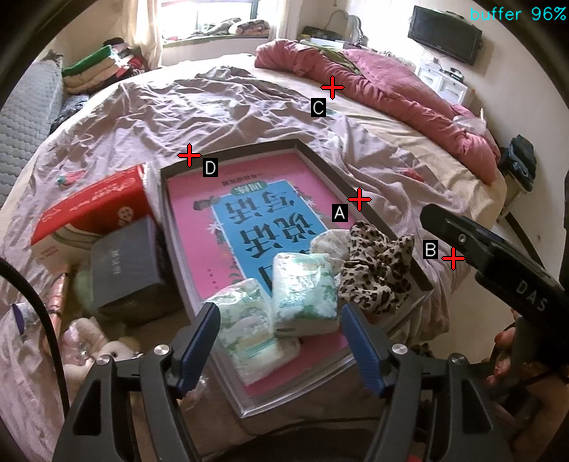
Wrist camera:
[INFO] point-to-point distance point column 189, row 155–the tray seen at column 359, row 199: 10.5 inches.
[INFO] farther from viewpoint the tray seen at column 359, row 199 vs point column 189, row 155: Point column 189, row 155.
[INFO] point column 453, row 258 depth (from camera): 10.8 inches.
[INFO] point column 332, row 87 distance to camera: 28.4 inches.
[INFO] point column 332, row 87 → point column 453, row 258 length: 32.6 inches.
